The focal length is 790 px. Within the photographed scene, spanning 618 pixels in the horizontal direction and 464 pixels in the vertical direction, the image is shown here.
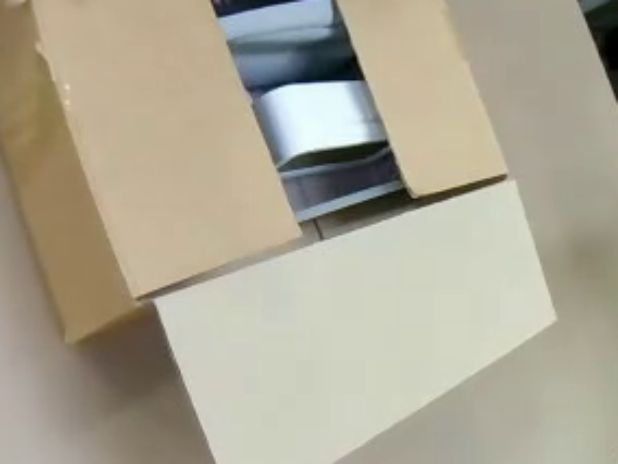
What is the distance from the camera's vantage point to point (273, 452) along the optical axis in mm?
415

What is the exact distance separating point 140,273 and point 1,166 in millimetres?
149

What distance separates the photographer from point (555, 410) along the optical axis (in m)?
0.74

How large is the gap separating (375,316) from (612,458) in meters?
0.45

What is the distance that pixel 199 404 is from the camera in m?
0.40

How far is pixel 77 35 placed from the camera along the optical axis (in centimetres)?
41.2

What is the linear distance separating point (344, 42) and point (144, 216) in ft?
0.82

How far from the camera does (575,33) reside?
39.50 inches

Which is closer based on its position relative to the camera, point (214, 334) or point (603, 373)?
point (214, 334)

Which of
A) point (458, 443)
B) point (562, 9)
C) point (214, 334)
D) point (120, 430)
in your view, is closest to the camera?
point (214, 334)

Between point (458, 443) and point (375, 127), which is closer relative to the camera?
point (375, 127)

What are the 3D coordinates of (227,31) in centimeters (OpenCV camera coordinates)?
(-5.4, -12.8, 49.6)

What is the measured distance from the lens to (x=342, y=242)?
488 mm

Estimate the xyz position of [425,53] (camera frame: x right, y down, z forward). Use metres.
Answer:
(0.086, -0.138, 0.595)

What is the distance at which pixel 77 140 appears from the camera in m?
0.40

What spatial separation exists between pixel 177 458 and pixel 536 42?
685mm

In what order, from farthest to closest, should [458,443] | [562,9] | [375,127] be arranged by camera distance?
[562,9] → [458,443] → [375,127]

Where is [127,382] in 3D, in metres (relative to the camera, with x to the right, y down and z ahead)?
(-0.116, 0.092, 0.486)

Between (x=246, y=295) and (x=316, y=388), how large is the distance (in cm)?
6.8

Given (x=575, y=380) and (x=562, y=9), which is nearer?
(x=575, y=380)

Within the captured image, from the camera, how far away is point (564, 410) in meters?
0.76

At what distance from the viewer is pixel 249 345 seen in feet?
1.39

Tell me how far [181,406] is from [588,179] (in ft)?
2.01
